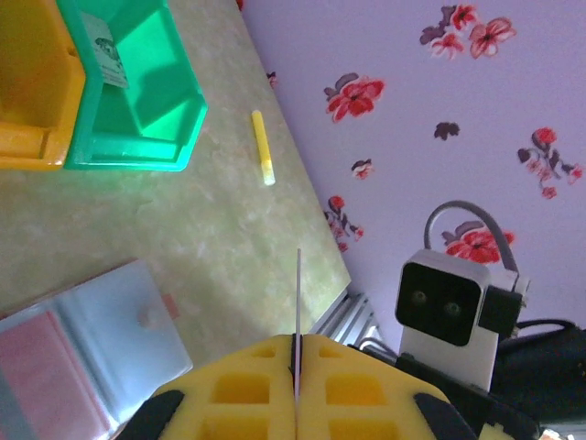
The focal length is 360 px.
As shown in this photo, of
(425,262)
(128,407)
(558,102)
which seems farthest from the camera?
(558,102)

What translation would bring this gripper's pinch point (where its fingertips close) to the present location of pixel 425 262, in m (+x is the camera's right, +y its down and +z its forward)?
(0.071, -0.006, 0.100)

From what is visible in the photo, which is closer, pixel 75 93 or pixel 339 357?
pixel 339 357

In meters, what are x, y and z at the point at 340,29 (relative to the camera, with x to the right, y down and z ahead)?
(0.090, -0.363, 0.684)

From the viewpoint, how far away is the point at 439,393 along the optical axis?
6.3cm

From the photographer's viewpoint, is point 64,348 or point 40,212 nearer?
point 64,348

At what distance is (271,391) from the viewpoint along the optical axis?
6.4 centimetres

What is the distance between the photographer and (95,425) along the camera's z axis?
0.729 ft

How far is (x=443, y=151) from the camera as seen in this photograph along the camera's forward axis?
0.648 metres

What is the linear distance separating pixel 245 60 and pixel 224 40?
0.058 meters

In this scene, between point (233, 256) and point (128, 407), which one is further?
point (233, 256)

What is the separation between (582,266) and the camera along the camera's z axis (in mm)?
594

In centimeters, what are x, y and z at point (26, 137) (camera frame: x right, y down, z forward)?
(-16.1, -5.0, 21.5)

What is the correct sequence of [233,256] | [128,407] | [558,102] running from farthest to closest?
[558,102] → [233,256] → [128,407]

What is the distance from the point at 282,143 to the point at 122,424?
513mm

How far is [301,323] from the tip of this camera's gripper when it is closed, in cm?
41.5

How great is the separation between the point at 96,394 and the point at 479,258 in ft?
2.058

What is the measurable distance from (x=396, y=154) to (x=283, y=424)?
0.674m

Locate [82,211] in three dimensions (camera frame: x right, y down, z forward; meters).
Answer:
(-0.163, -0.007, 0.277)

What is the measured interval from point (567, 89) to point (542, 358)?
0.523m

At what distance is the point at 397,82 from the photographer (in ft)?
2.164

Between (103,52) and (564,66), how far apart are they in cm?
65.2

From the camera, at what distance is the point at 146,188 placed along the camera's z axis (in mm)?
342

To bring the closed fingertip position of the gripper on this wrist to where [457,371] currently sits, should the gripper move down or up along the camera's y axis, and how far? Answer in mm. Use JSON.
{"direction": "down", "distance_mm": 54}

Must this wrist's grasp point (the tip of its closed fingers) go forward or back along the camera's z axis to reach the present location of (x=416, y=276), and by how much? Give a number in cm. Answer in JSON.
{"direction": "forward", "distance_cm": 10.1}

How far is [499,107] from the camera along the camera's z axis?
0.604 metres

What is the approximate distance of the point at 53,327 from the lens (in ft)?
0.725
